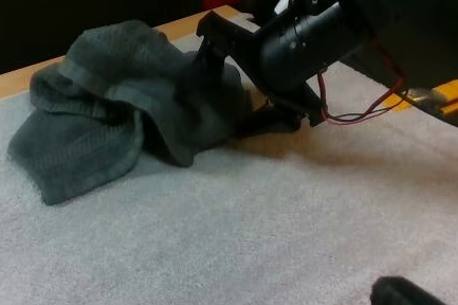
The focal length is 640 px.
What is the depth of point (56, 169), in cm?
66.6
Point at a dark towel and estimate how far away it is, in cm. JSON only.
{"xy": [123, 72], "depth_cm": 68.2}
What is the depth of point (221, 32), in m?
0.603
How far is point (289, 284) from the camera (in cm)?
56.0
